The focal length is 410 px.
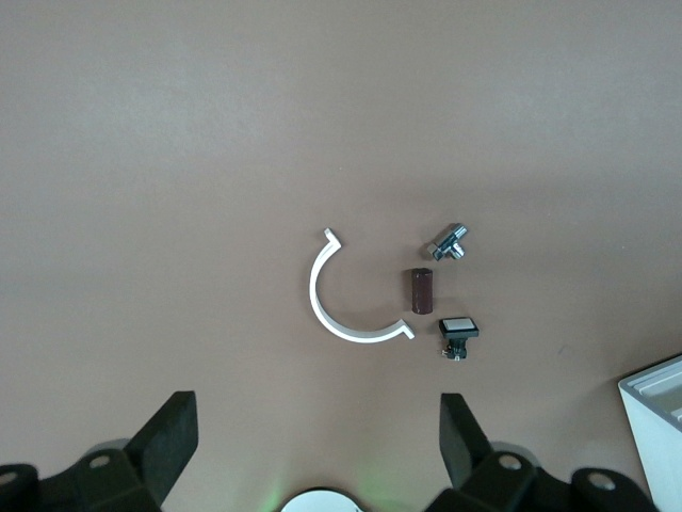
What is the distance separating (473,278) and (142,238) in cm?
47.2

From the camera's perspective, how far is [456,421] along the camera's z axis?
0.13m

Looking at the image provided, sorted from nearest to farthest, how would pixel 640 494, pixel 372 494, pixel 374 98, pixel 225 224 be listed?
pixel 640 494, pixel 374 98, pixel 225 224, pixel 372 494

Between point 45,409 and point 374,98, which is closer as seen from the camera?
point 374,98

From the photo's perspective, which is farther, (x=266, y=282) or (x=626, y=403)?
(x=626, y=403)

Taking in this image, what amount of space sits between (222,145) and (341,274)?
9.32 inches

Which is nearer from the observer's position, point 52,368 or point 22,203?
point 22,203

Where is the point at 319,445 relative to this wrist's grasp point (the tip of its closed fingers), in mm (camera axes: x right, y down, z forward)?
(-31, 237, 503)

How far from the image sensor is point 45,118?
51.9 centimetres

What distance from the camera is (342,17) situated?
0.50 metres

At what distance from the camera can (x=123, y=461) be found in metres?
0.10

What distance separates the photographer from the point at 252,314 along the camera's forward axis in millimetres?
602

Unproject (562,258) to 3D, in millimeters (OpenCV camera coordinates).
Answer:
(319, -3, 601)

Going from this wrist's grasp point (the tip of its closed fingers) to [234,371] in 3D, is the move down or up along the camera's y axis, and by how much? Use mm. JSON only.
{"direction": "down", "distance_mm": 106}

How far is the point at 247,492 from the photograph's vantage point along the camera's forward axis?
686 mm

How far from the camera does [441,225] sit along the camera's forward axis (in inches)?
22.81

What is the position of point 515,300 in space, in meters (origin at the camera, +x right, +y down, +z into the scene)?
(0.255, 0.059, 0.615)

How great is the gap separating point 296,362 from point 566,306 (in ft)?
1.37

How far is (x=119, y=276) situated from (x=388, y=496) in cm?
55.9

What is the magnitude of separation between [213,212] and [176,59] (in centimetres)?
19.4

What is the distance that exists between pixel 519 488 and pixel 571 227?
0.58 m

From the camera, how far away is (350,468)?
0.68 meters

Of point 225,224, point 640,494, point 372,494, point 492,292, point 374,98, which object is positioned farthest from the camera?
point 372,494

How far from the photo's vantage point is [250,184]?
553 mm

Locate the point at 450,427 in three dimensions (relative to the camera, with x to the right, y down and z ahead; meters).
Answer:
(0.036, 0.057, 0.140)

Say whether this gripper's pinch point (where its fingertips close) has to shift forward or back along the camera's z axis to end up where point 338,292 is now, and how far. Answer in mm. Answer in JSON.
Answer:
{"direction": "forward", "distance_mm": 435}

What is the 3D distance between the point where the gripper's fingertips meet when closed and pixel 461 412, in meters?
0.06
